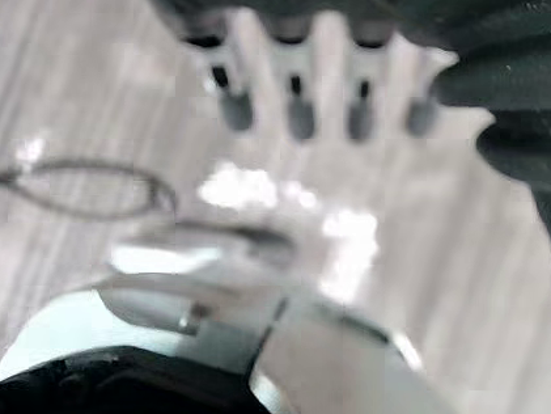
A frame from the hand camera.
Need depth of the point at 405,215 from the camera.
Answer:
That's 0.563 meters.
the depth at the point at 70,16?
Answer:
Somewhere near 0.576 meters.
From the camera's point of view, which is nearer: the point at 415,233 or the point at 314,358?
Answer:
Closer: the point at 314,358
